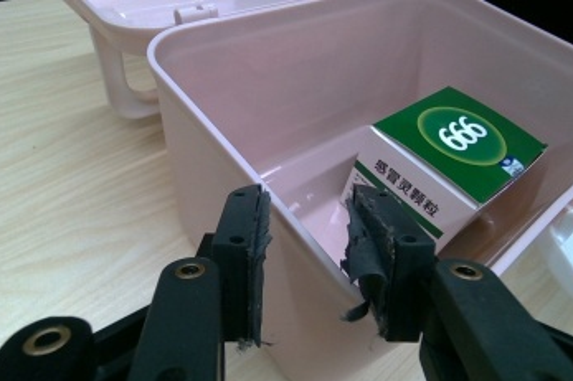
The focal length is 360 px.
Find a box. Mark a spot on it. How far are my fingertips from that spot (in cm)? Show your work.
Where the fingertips would meet: pixel (310, 218), depth ≈ 11.2 cm
Box: pixel (446, 152), depth ≈ 20.2 cm
Ahead = object depth − fingertip depth = 20.2 − 11.2 = 9.0 cm
Right of the fingertips ≈ 8.6 cm
Down from the fingertips ≈ -3.2 cm
Distance = √(ahead² + right² + down²) = √(9.0² + 8.6² + (-3.2)²) = 12.9 cm
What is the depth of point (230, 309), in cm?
7.6
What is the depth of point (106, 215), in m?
0.240
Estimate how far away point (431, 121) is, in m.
0.219
